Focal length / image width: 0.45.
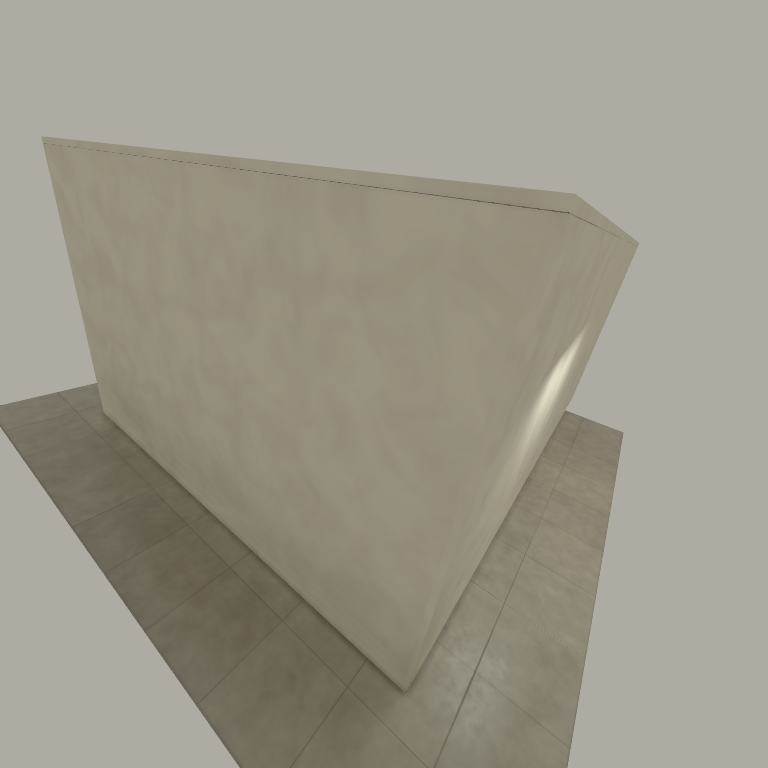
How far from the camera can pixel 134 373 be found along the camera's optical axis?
331.8 cm

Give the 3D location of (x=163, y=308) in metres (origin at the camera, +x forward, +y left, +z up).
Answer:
(2.628, 1.620, 0.555)

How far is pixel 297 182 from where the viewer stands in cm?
157.3

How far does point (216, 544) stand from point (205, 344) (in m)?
1.658

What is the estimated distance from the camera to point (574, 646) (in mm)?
2611

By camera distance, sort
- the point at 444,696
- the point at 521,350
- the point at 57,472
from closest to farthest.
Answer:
1. the point at 521,350
2. the point at 444,696
3. the point at 57,472

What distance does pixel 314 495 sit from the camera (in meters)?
2.175

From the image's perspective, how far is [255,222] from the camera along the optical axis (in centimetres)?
180.1

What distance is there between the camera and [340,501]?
2040mm

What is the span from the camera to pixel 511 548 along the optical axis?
10.921 ft

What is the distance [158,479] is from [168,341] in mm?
1523

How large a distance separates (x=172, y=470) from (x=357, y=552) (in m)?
2.334

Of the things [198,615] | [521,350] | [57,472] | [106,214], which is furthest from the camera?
[57,472]

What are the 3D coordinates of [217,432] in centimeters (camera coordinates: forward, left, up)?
(268.3, 124.9, -36.4)

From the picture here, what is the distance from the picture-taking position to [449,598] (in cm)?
222.6

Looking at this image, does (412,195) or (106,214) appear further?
(106,214)

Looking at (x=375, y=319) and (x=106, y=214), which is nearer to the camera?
(x=375, y=319)

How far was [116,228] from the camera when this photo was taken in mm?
2706

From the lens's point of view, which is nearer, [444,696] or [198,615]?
[444,696]

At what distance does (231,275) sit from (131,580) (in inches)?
90.30

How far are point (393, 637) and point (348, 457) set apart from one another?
115.6cm

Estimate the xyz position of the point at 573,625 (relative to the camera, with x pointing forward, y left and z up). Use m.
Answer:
(2.752, -1.458, -1.858)

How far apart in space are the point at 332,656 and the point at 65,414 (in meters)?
4.019
